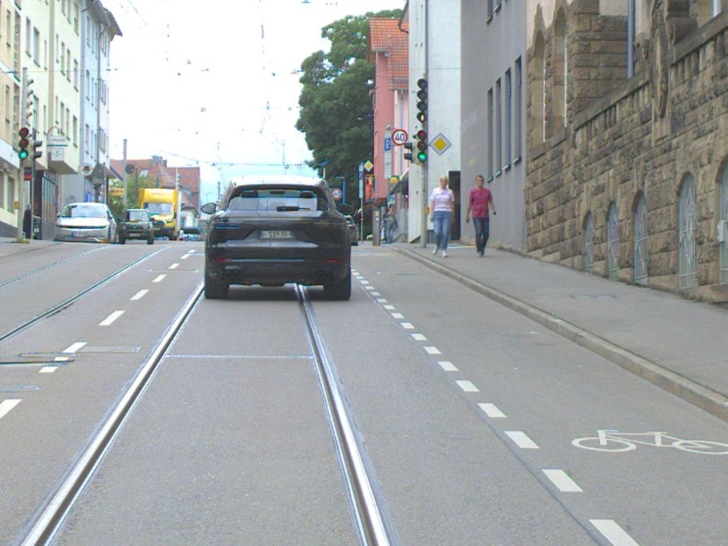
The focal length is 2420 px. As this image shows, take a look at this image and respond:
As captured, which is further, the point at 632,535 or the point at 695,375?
the point at 695,375

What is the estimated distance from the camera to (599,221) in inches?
1656

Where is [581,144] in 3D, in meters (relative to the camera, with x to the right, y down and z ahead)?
(4.02, -2.35, 44.72)

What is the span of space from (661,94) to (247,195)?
23.6 feet

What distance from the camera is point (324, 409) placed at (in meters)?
16.6

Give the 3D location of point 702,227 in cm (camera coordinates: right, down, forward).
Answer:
(449, -61, 3217)

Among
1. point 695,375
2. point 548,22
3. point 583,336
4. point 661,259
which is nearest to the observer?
point 695,375

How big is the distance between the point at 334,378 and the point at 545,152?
31702 mm

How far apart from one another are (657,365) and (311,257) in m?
11.4

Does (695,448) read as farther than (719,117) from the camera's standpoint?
No

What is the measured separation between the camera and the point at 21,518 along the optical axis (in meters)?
11.1

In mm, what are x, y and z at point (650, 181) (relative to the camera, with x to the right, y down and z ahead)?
(4284, -1361, 36291)

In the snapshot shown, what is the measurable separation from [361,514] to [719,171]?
1982 cm

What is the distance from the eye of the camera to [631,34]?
42.7 meters

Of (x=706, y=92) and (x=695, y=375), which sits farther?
(x=706, y=92)

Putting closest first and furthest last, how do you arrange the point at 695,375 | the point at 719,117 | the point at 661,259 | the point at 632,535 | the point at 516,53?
the point at 632,535 < the point at 695,375 < the point at 719,117 < the point at 661,259 < the point at 516,53

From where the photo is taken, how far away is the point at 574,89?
4589cm

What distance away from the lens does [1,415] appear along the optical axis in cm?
1578

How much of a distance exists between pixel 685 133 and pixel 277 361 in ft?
44.2

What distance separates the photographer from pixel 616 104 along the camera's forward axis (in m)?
39.9

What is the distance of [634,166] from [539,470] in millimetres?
25077

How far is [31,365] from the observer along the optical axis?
1992 cm

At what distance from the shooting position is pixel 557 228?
48.6m
